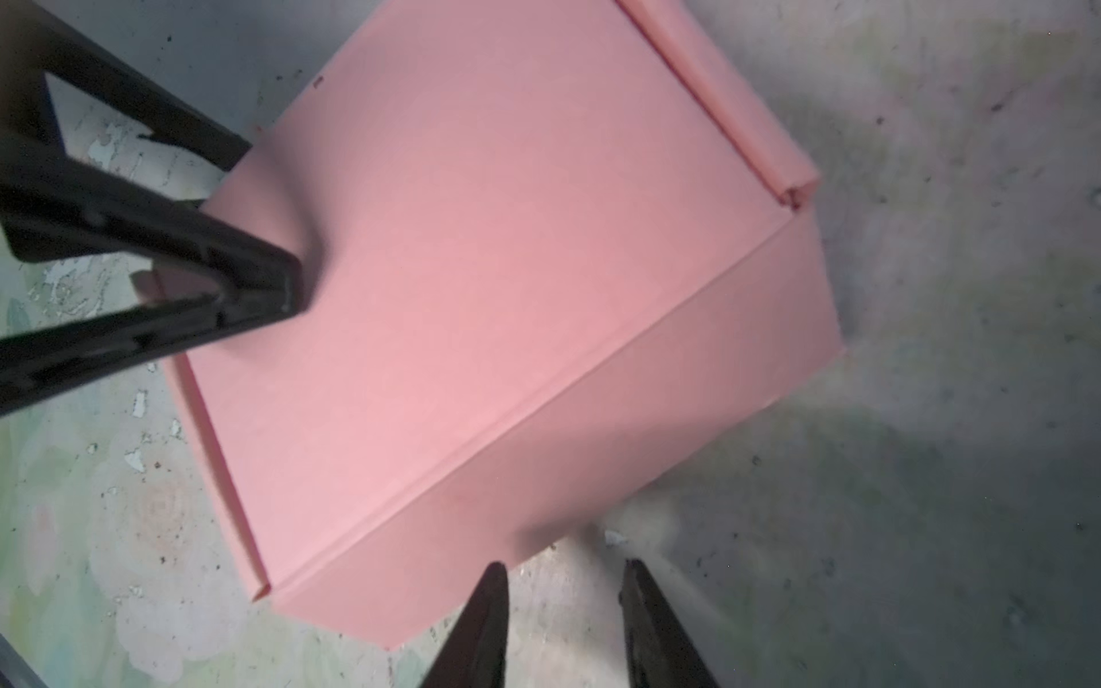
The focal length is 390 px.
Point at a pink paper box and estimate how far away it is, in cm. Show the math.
Location: (529, 178)
Edge pixels: (196, 450), (751, 90)
Size in the image = √((751 - 196)² + (450 - 90)²) = 662 px
Physical size ≈ 14.7 cm
Distance from the camera = focal length · physical size / size in the image = 390 · 14.7 / 662 = 8.7 cm
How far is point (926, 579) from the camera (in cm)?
9.3
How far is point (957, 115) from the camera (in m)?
0.096
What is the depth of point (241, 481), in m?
0.097
